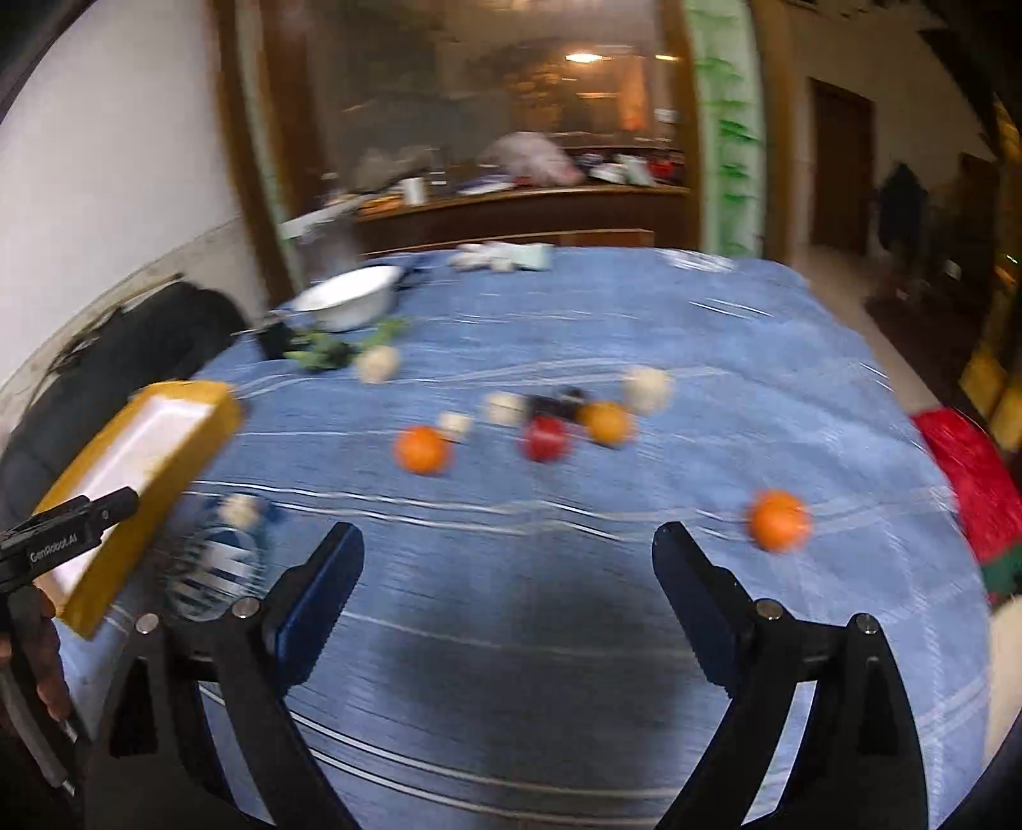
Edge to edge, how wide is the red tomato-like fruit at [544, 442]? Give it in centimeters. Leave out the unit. 3.0
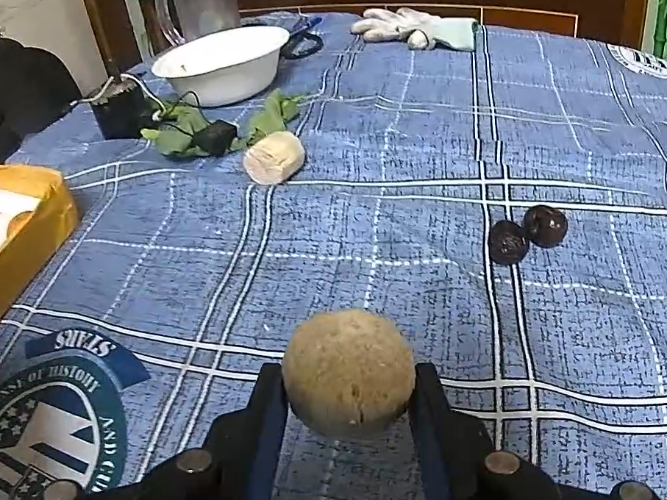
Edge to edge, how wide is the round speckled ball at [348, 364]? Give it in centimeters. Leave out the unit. 3.1
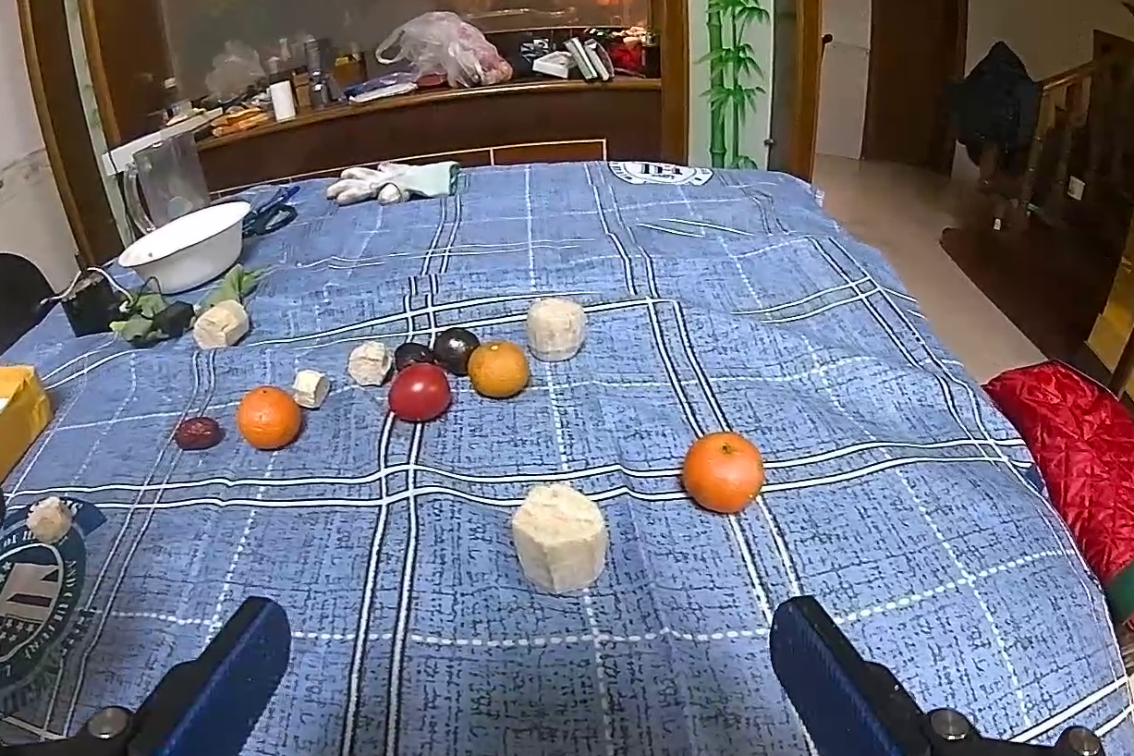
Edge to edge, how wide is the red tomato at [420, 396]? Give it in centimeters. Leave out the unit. 3.2
